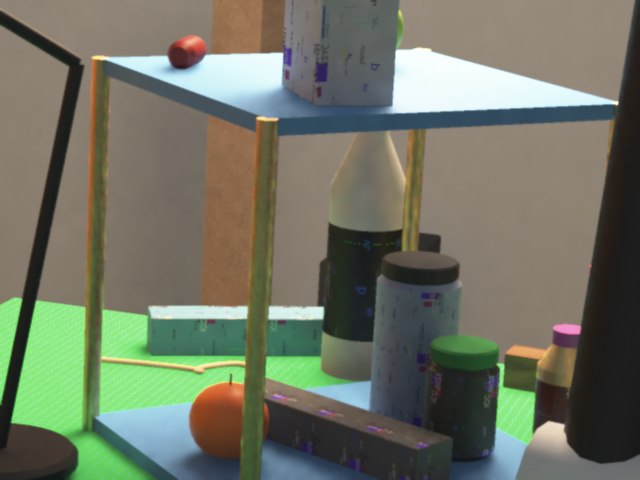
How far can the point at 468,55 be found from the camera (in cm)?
502.3

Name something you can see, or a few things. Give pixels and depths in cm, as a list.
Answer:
- bottle (359,251): 192.4 cm
- box (355,436): 165.9 cm

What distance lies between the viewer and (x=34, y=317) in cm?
211.2

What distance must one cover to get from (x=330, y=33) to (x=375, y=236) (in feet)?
1.464

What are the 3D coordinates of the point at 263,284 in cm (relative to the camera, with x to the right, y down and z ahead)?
(-4.1, 3.3, 147.0)

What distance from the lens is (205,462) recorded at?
1664mm

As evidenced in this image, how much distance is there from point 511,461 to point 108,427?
348 millimetres

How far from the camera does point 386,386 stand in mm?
1760

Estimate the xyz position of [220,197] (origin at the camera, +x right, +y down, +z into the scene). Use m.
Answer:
(-0.189, -0.081, 3.817)

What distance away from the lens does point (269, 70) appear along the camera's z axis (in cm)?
168.0

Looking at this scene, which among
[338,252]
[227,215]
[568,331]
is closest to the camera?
[568,331]

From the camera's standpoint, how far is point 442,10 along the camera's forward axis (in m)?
4.998

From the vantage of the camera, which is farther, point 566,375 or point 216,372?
point 216,372

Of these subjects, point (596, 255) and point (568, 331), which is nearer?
point (596, 255)

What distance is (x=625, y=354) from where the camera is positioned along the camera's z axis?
1328mm

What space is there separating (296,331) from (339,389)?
151 mm

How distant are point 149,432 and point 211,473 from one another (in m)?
0.111

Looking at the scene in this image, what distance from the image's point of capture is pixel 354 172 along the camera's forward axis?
1.919m
